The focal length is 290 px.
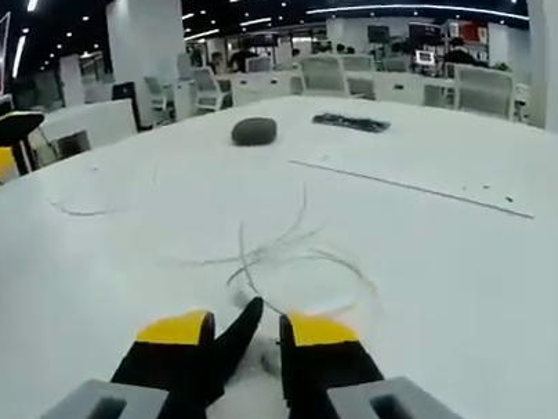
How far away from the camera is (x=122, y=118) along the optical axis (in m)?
1.81

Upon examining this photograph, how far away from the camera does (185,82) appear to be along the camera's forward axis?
128.10 inches

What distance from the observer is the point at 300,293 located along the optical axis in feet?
0.54

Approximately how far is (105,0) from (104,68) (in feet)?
4.11

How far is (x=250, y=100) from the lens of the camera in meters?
2.75

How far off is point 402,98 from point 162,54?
3.61m

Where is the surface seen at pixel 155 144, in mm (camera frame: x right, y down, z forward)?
(-231, -121, 505)

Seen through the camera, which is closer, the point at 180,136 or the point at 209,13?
the point at 180,136

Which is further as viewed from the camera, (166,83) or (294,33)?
(294,33)

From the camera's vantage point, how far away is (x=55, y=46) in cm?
378.7

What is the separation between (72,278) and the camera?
17.3 cm

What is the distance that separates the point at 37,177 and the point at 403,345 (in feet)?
1.90

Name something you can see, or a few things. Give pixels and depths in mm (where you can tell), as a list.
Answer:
- flat black bar [348,120]: 532 mm
- Velcro strap [232,336]: 129 mm
- wired earphones [246,257]: 198 mm
- white desktop [525,275]

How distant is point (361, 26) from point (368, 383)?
564.8 centimetres

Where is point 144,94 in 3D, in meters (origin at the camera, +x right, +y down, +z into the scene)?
(-1.962, -1.687, 3.744)

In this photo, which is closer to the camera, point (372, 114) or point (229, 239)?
point (229, 239)

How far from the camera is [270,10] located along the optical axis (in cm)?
462.7

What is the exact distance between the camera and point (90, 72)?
13.033ft
